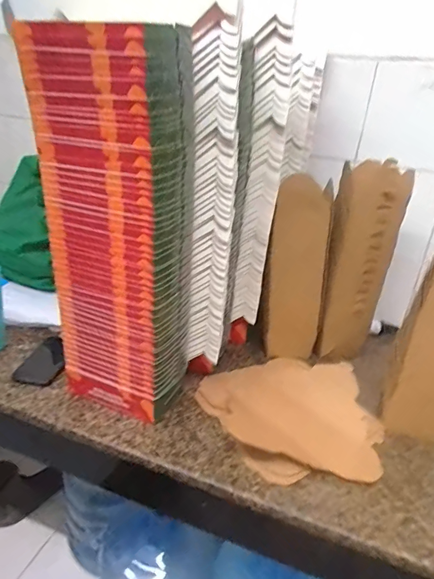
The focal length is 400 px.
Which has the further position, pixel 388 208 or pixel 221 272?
pixel 388 208

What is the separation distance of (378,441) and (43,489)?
1.21 meters

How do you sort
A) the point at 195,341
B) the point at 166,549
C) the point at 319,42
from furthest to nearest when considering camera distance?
the point at 166,549 > the point at 319,42 > the point at 195,341

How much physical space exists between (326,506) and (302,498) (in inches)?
1.31

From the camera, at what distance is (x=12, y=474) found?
1410 mm

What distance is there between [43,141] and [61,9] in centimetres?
22.8

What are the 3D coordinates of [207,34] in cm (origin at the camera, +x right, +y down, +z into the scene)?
(-1.2, -31.5, 49.4)

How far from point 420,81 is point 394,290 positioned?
1.520ft

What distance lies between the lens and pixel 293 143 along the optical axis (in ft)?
2.63

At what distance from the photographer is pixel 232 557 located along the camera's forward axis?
3.044ft

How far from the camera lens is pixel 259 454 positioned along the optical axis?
24.45 inches

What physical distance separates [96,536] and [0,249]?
77.3 cm

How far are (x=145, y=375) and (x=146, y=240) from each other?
0.714ft

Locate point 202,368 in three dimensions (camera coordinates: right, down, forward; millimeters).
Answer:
(-28, 153, 772)

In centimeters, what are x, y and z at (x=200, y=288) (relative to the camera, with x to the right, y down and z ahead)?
(-2.8, -0.1, 65.9)

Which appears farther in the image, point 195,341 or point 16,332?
point 16,332

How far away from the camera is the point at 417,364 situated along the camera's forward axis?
0.64 meters

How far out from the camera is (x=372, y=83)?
84.5 centimetres

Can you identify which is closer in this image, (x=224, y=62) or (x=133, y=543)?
(x=224, y=62)

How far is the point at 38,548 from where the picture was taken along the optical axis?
4.024 feet

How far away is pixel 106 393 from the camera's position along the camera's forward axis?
672 millimetres

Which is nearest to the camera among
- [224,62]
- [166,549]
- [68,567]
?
[224,62]

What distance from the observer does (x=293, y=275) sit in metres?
0.78
